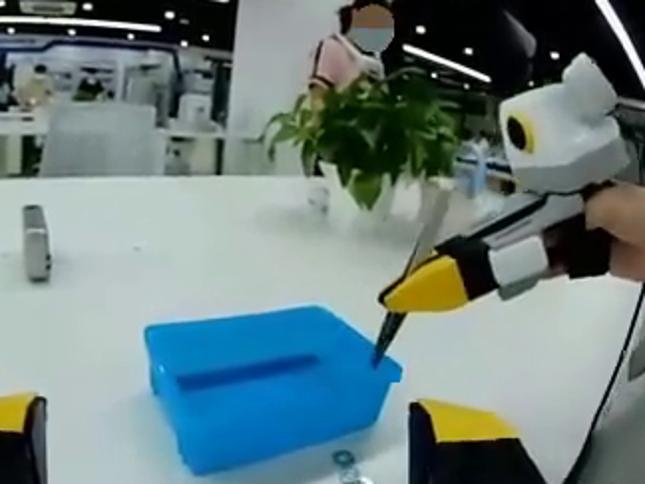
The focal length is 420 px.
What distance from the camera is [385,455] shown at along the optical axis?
28.5 cm

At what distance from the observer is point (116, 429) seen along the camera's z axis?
0.253 meters

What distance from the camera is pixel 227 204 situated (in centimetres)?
92.2

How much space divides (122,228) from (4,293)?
297 mm

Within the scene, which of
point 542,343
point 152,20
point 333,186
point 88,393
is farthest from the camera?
point 152,20

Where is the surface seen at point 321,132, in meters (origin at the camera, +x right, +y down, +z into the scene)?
(0.002, -0.209, 0.791)

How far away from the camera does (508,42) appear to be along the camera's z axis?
1.880 m

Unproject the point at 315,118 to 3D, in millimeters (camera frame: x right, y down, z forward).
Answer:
(-9, -241, 805)

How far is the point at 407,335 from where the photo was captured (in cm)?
47.0

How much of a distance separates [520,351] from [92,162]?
1572 mm

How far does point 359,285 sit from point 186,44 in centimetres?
507.7

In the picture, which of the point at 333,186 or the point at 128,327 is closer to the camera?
the point at 128,327

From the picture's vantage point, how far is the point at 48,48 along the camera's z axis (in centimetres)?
376.7

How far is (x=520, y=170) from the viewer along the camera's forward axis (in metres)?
0.265

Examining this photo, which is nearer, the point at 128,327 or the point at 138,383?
the point at 138,383

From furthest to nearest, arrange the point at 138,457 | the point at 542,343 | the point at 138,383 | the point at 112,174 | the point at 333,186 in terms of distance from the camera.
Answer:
the point at 112,174 → the point at 333,186 → the point at 542,343 → the point at 138,383 → the point at 138,457

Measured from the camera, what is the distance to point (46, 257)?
1.382 feet

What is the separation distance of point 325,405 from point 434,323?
275mm

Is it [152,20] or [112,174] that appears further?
[152,20]

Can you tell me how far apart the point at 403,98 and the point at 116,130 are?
1.243 metres

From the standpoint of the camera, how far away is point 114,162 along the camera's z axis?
151.0 cm

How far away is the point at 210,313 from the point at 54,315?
0.170 m

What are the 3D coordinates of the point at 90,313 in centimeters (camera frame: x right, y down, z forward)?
(-23.8, 8.1, 38.8)
